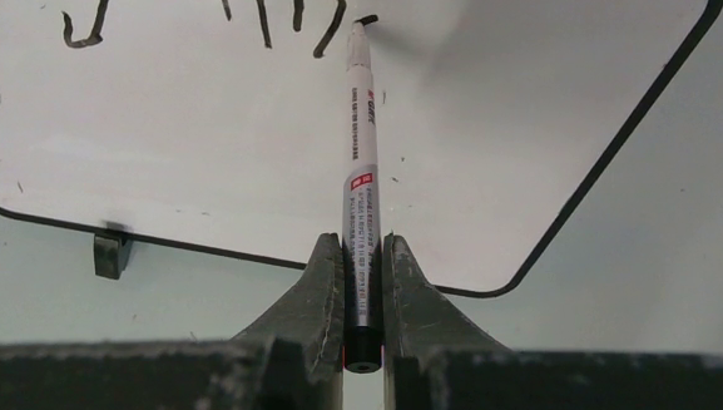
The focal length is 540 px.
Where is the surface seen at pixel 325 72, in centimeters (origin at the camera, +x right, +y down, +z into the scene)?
(-1.5, -5.3, 21.5)

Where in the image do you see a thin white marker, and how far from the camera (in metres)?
(357, 159), 0.150 metres

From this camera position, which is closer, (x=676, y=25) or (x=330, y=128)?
(x=676, y=25)

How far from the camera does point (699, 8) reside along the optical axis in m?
0.189

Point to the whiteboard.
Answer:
(535,47)

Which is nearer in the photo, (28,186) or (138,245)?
(28,186)

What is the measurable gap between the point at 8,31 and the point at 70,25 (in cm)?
2.7

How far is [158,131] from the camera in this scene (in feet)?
0.795

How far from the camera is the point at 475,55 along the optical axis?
205 mm

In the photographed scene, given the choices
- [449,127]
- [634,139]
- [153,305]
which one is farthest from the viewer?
[634,139]

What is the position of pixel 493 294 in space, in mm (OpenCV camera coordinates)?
(77, 52, 316)

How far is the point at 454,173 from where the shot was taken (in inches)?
9.80

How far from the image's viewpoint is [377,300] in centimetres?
9.5

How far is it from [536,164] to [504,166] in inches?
0.57

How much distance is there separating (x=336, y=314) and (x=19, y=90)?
213mm

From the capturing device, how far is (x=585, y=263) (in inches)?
13.80

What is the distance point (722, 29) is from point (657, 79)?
23.1 cm

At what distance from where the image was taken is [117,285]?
0.313 meters

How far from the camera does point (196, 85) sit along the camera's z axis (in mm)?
224
